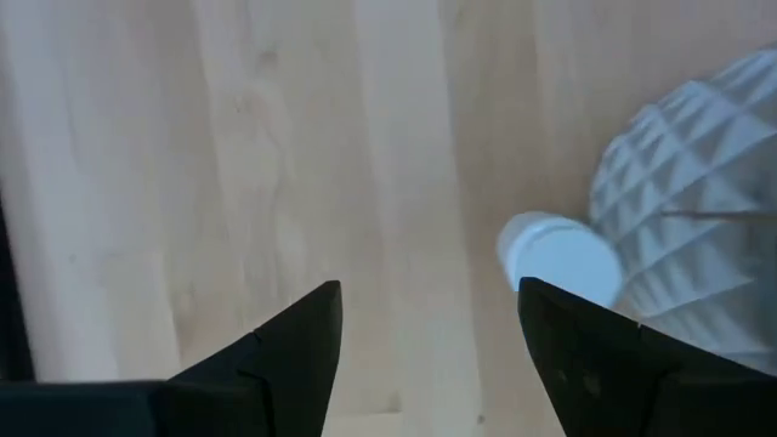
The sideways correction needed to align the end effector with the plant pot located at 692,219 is 76mm right.
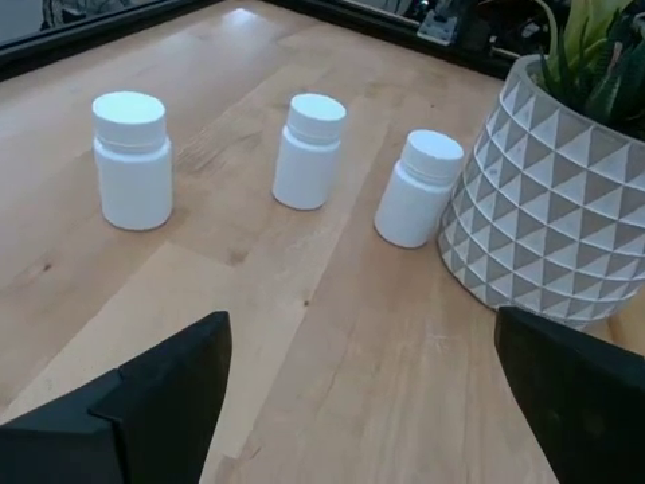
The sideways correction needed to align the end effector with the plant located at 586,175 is 116mm right.
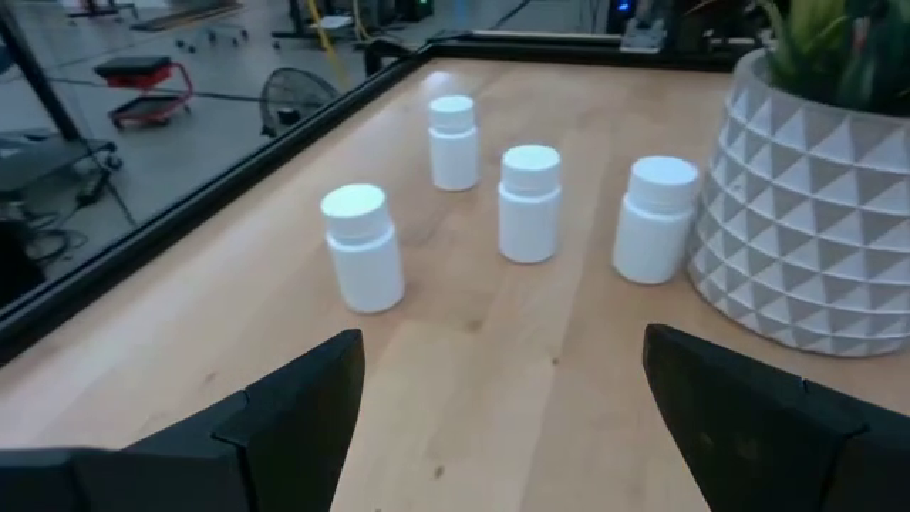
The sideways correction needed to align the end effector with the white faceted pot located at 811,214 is 148mm right.
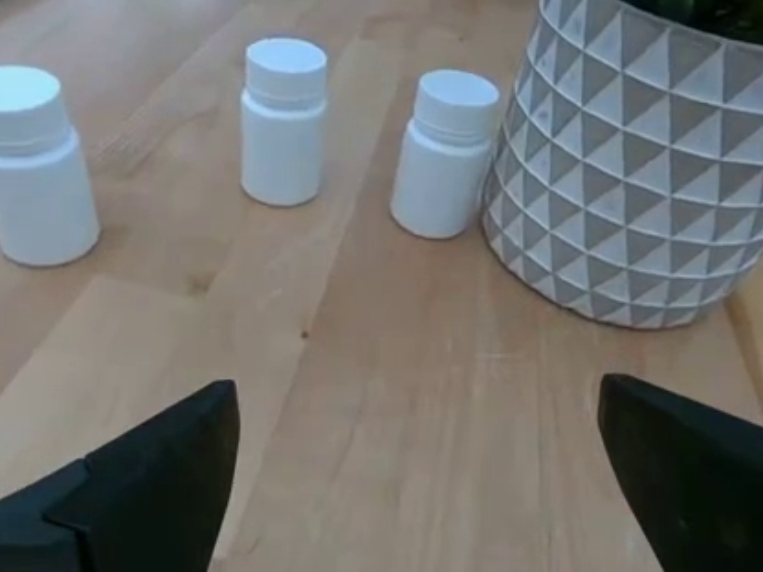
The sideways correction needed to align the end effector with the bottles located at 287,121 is 43mm left.
